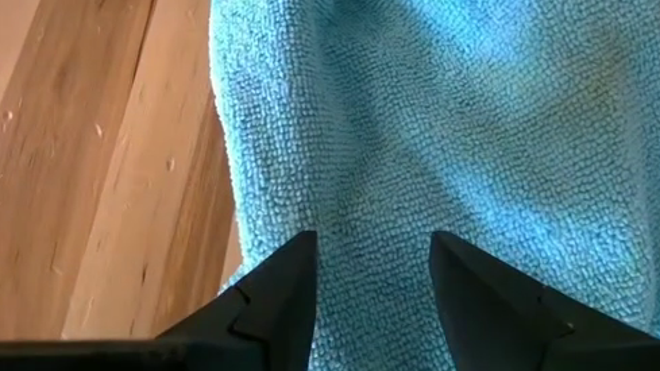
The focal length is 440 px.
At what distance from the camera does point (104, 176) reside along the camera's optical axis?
145 millimetres

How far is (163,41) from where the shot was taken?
0.520ft

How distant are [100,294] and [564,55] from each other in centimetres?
16.6

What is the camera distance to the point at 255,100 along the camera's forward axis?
132 millimetres

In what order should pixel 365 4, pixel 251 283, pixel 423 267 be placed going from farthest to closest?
pixel 365 4
pixel 423 267
pixel 251 283

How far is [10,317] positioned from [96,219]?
1.44 inches

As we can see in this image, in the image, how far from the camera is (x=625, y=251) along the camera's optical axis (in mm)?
123

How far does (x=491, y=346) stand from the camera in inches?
2.91

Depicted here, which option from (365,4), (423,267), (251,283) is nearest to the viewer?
(251,283)

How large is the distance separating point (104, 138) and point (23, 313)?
59mm

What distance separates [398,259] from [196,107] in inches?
3.37

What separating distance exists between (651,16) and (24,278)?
22.0 cm

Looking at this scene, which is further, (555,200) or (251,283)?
(555,200)

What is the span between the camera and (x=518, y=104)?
0.140m

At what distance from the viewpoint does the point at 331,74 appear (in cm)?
14.4

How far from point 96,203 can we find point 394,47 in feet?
0.367

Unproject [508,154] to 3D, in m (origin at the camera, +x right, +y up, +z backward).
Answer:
(0.056, 0.010, -0.135)

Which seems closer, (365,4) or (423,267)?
(423,267)

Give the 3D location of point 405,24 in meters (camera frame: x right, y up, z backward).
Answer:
(0.027, 0.057, -0.153)

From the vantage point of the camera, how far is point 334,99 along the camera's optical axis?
14.0 centimetres

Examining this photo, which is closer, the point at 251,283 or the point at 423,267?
the point at 251,283

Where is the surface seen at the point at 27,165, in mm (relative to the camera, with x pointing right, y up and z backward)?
(-100, 7, -146)

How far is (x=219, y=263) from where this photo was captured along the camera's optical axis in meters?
0.137
